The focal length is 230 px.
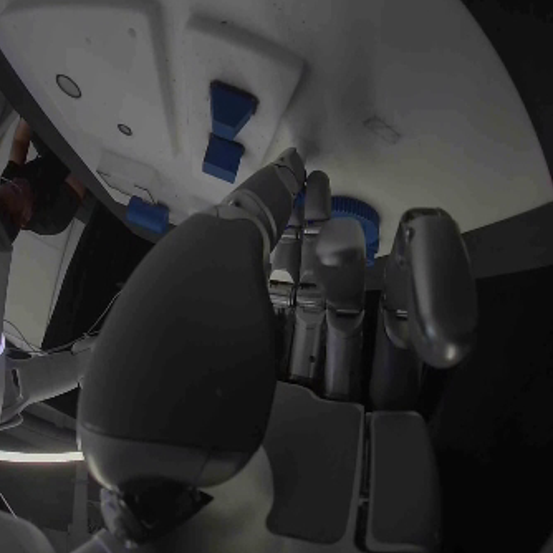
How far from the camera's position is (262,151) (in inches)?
5.03

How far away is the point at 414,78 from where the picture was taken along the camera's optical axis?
0.070m

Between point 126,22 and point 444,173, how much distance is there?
0.177 metres

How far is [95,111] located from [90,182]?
30.0 cm

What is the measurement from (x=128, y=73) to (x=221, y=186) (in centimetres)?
11.3

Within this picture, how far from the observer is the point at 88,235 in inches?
52.39

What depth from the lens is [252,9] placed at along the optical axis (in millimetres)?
61

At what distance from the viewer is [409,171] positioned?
11.9 cm

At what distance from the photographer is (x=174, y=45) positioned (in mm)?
78

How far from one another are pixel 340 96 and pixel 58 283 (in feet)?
6.764

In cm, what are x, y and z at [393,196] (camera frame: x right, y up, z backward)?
(8.2, 4.3, -14.4)

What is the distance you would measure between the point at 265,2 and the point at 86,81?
0.122 meters

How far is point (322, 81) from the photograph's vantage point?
3.40 inches

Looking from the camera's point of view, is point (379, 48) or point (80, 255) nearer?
point (379, 48)

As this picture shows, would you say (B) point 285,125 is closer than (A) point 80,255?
Yes

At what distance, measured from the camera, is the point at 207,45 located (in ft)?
0.228

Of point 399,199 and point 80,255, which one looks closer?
point 399,199

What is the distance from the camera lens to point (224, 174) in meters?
0.129

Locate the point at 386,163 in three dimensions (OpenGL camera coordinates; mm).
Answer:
(66, 52, -119)

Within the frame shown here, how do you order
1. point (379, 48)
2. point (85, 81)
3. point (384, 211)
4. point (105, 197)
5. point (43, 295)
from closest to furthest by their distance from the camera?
1. point (379, 48)
2. point (85, 81)
3. point (384, 211)
4. point (105, 197)
5. point (43, 295)

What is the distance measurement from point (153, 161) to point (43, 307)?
6.368 ft

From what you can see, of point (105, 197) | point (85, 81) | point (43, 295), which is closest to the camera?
point (85, 81)

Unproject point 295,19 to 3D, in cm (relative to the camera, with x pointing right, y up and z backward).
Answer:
(1.0, 7.7, -6.3)
